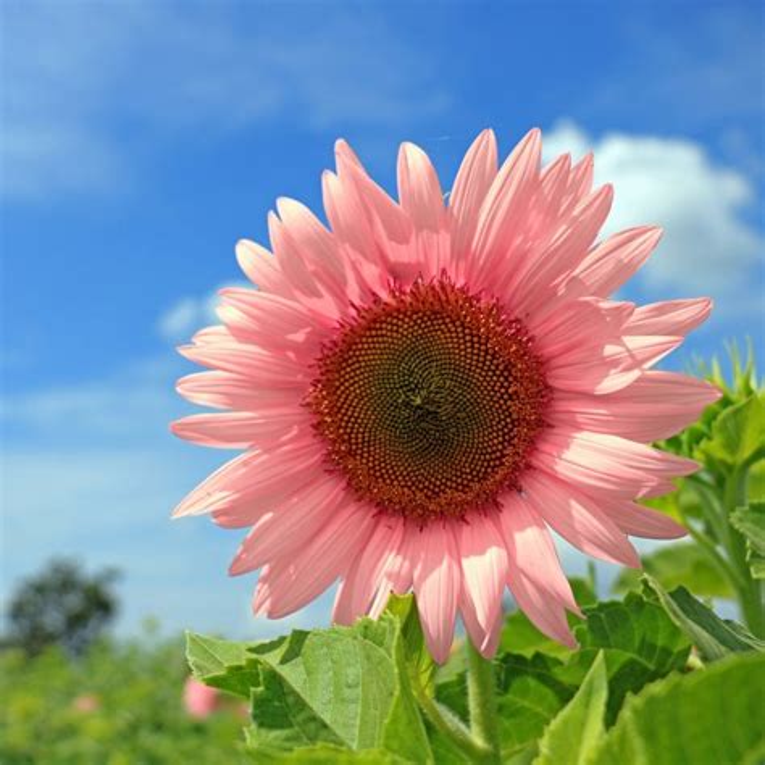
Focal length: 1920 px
- is the flower disc florets thinner than 110 mm across
[a] No
[b] Yes
- b
- is the pink petal at pixel column 638, row 407 thinner than 28 mm across
[a] Yes
[b] No
- a
- What is the longest measurement of the pink petal at pixel column 638, row 407?
[a] 20 mm
[b] 44 mm
- b
- Please report the distance between the lens and the green leaf at pixel column 627, row 647.
[a] 505 mm
[b] 715 mm
- a
